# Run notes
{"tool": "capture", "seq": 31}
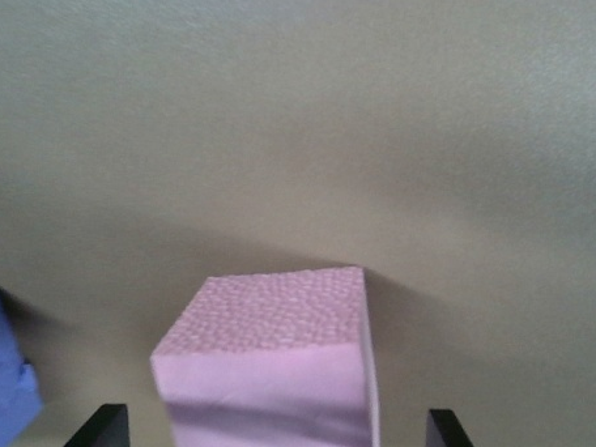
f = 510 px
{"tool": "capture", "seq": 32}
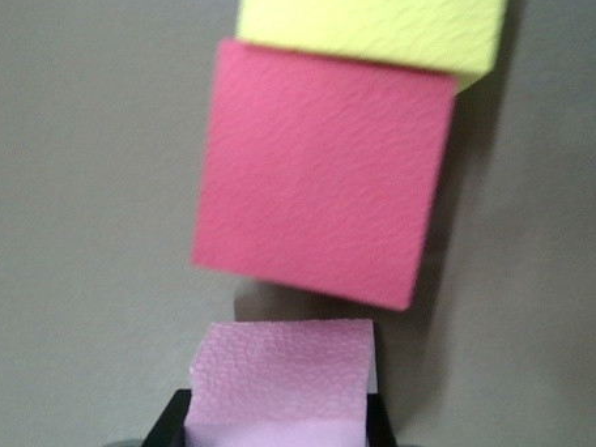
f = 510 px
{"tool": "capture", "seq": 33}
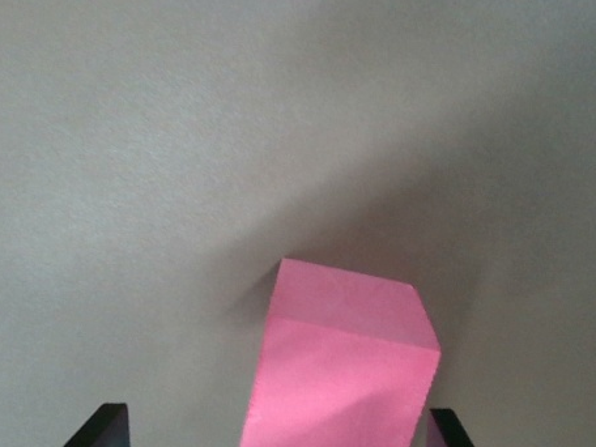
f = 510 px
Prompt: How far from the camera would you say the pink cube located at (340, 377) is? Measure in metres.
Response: 0.171 m.

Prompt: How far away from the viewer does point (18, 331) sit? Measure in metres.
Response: 0.240 m.

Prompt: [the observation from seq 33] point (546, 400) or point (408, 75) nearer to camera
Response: Point (408, 75).

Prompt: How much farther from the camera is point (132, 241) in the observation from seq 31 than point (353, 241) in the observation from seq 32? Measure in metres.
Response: 0.069 m.

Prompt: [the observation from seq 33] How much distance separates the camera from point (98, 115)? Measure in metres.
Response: 0.213 m.

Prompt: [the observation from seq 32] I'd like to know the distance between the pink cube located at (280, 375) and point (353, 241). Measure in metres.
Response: 0.050 m.

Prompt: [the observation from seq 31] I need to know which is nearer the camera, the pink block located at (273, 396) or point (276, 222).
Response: The pink block located at (273, 396).

